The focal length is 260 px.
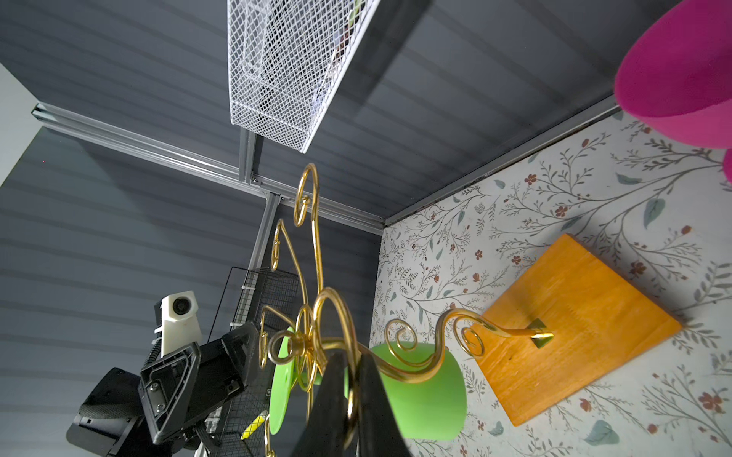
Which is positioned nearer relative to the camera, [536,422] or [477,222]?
[536,422]

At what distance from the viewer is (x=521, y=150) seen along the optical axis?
0.454 m

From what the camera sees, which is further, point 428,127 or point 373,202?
point 373,202

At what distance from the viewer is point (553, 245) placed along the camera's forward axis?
32.8 cm

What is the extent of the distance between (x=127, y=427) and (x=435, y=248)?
56.6 cm

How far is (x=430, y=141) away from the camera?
1.681 ft

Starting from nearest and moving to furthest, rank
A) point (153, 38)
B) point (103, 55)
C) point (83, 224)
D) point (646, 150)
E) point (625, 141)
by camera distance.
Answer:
point (646, 150) < point (625, 141) < point (153, 38) < point (103, 55) < point (83, 224)

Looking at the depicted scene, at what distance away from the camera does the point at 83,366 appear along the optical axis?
21.74 inches

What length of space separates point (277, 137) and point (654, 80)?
373mm

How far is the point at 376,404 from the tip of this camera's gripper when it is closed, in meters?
0.028

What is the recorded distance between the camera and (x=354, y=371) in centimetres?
8.4

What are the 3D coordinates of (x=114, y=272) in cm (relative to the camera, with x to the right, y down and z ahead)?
(-56.8, 11.0, 61.1)

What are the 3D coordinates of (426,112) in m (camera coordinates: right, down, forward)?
(0.129, -0.181, 0.446)

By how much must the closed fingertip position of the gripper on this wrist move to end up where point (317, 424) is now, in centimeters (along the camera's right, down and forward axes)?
(-0.8, -0.4, -3.2)

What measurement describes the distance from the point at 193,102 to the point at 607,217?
70.9 centimetres

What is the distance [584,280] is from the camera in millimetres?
289

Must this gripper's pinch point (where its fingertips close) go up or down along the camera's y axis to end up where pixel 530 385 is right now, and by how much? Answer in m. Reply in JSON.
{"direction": "down", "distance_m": 0.139}

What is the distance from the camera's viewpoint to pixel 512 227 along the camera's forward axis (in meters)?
0.428

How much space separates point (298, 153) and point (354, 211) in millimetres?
313

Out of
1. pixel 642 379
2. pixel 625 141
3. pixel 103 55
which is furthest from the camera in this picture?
pixel 103 55

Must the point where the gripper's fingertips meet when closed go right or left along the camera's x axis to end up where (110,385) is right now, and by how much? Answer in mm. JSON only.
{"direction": "left", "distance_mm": 284}

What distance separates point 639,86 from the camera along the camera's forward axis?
19.4 centimetres

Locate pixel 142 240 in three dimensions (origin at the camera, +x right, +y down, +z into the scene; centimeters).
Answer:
(-53.1, 4.1, 65.0)

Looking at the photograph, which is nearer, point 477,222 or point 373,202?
point 477,222

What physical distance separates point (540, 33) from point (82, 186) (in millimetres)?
953

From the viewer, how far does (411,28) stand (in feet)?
1.071

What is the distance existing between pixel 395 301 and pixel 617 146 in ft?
1.709
